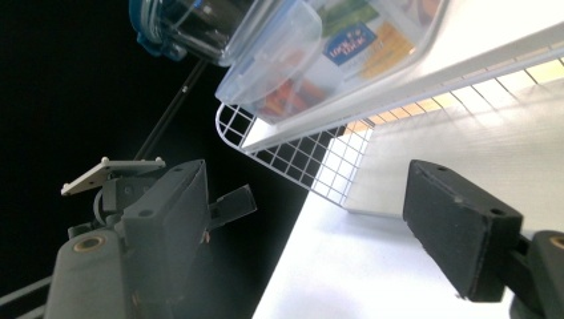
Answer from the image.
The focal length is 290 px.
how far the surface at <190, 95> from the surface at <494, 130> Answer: About 1.197 m
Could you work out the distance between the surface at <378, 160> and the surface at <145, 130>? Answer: About 1.038 m
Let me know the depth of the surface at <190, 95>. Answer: About 1.284 m
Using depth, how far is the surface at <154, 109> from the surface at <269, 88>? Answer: About 1.145 m
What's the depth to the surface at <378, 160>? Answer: About 0.431 m
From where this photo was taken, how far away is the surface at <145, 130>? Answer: About 1.186 m
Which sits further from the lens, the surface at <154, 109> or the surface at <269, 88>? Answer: The surface at <154, 109>
